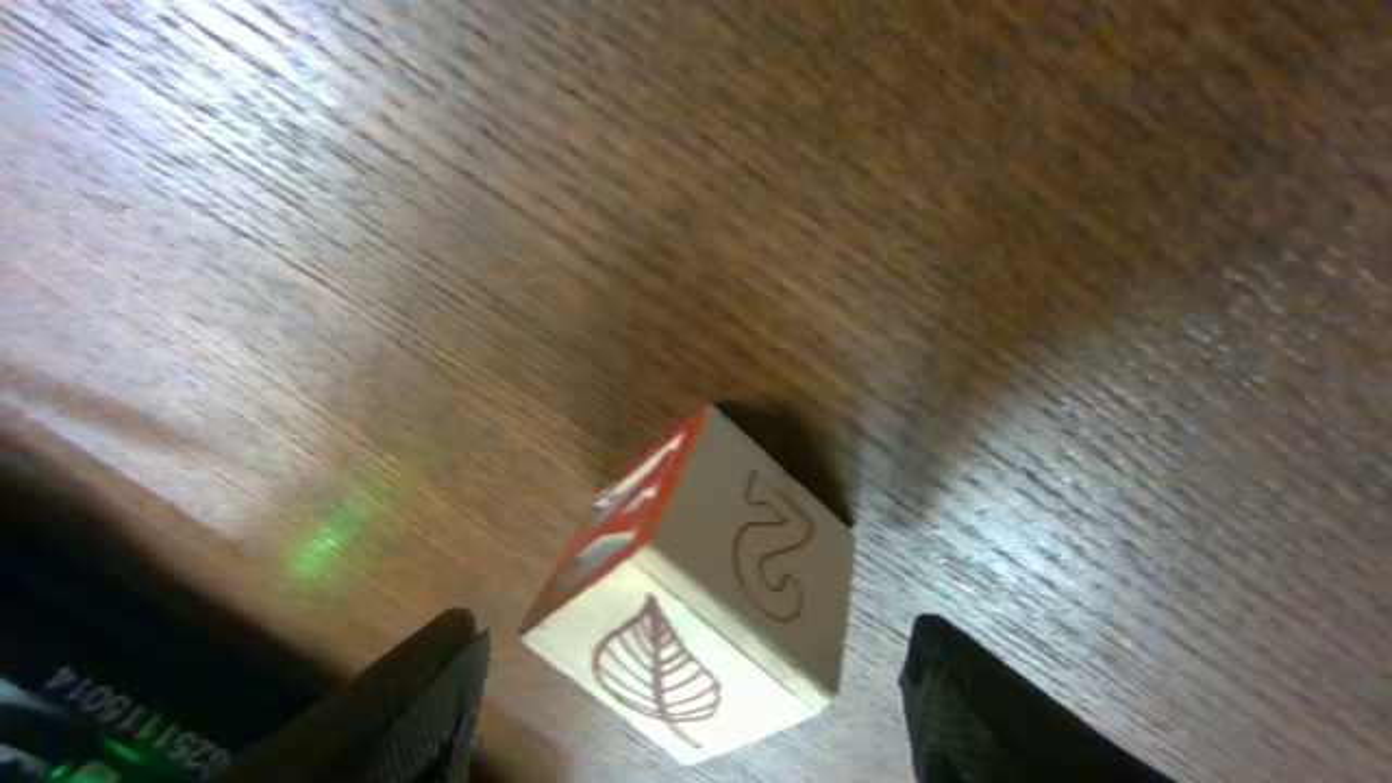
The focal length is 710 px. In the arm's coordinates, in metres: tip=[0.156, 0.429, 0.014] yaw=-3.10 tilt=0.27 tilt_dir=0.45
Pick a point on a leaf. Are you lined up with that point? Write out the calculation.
Leaf: at (655, 677)
Going straight down, the gripper lands at: (688, 648)
Offset right in the picture: about -0.002 m
Offset up in the picture: about 0.004 m
Picture right, in the arm's axes = (cos(yaw), sin(yaw)) = (cos(-3.10), sin(-3.10)) = (-0.999, -0.042)
Picture up, in the arm's axes = (-sin(yaw), cos(yaw)) = (0.042, -0.999)
Move = offset right * picture right + offset up * picture up = -0.002 * (-0.999, -0.042) + 0.004 * (0.042, -0.999) = (0.002, -0.004) m
Goal = tip + move = (0.156, 0.429) + (0.002, -0.004) = (0.158, 0.425) m
Distance to move = sqrt(0.002^2 + (-0.004)^2) = 0.004 m
Lined up (within 0.02 m)? 0.004 < 0.02, so yes
